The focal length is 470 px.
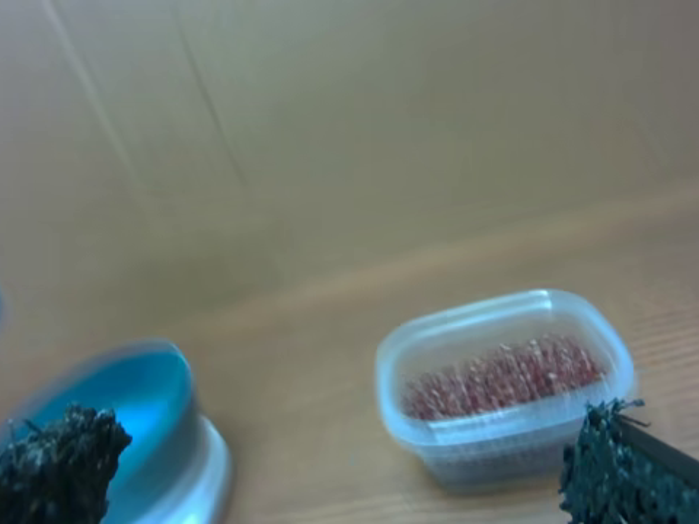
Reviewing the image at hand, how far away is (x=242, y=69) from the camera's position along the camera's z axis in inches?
22.25

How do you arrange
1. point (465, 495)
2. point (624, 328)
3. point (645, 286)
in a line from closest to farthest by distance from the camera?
point (465, 495) → point (624, 328) → point (645, 286)

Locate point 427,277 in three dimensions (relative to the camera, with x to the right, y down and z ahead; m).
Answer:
(0.097, 0.019, 0.588)

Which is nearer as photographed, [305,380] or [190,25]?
[305,380]

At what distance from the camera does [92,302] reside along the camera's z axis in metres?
0.713

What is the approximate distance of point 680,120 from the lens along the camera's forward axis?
0.581m

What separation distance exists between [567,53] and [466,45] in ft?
0.390

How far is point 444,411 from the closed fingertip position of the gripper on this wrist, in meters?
0.256

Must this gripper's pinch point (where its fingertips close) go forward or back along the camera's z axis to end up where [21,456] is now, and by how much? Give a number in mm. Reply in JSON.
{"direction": "back", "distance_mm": 26}

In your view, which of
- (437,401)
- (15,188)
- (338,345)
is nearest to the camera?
(437,401)

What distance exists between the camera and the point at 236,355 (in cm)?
56.9

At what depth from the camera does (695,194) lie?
55.8 centimetres

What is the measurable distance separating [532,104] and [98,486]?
0.607 metres

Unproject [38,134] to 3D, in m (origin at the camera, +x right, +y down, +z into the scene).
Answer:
(-0.402, -0.165, 0.605)

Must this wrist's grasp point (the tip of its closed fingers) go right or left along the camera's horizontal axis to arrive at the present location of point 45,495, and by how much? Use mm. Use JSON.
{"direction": "left", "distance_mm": 48}

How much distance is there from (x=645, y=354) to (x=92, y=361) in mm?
688

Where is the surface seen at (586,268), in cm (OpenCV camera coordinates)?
(25.0, 0.7, 49.8)

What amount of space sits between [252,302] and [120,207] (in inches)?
8.77

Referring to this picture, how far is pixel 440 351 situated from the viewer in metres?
0.376

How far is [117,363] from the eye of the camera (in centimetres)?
42.7

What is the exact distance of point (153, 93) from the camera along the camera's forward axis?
0.580m

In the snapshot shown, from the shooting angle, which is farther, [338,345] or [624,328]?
[338,345]

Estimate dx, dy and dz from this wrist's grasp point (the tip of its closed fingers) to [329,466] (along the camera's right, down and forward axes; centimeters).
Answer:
(-1.6, 13.0, 28.4)

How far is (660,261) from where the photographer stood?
47.0cm

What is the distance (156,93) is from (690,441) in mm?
627

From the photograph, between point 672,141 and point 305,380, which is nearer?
point 305,380

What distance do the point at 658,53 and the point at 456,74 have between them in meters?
0.237
